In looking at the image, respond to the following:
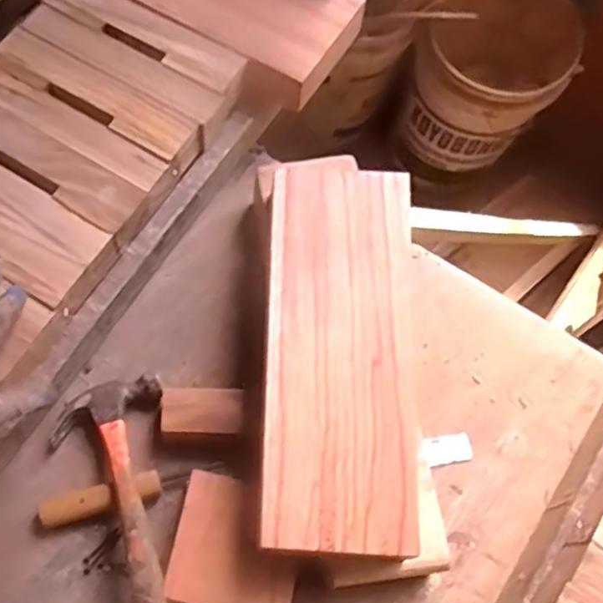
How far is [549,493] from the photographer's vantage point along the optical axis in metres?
0.690

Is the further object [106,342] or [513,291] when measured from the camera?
[513,291]

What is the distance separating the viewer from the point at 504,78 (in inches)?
61.71

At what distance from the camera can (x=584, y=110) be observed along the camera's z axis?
1.560 meters

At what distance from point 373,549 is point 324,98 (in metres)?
1.129

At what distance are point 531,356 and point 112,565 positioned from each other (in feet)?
1.621

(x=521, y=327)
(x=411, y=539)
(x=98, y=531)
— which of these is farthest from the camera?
(x=521, y=327)

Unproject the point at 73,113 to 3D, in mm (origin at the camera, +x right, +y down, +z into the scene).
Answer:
(-242, -194, 699)

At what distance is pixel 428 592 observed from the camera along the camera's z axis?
629 mm

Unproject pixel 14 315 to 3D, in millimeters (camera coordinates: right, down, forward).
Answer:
(-268, 12, 581)

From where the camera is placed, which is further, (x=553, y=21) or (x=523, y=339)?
(x=553, y=21)

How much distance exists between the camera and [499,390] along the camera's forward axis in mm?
725

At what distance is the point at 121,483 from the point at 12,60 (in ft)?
1.548

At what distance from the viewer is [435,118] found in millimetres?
1425

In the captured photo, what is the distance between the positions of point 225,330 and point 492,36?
3.508 feet

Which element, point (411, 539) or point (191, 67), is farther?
point (191, 67)

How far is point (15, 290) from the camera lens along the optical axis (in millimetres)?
597

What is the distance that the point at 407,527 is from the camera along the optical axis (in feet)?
1.813

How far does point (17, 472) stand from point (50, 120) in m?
0.371

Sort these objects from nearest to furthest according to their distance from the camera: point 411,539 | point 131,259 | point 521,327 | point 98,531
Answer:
point 411,539
point 98,531
point 131,259
point 521,327

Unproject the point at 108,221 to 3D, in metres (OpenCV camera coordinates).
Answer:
(-0.193, -0.077, 0.647)

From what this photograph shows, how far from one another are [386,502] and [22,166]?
0.494 m

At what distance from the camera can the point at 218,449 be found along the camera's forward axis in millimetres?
643
